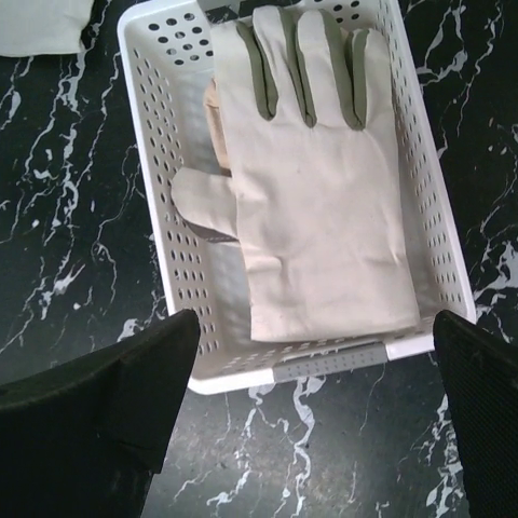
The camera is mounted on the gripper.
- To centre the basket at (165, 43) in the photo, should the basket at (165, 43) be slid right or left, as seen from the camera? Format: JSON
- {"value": "right"}
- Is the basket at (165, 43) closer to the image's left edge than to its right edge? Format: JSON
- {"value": "yes"}
